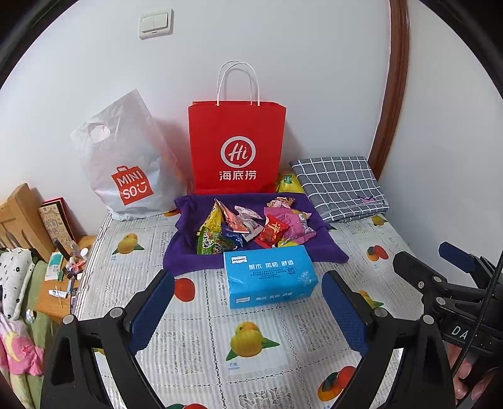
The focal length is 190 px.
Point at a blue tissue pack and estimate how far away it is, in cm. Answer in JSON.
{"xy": [269, 275], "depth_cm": 30.3}
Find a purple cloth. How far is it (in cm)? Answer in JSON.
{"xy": [185, 242], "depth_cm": 38.3}
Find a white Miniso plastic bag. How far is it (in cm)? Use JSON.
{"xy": [122, 164], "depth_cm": 35.2}
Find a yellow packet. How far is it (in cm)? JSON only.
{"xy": [287, 183], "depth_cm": 55.8}
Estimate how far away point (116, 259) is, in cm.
36.0
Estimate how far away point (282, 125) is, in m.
0.422
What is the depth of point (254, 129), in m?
0.415
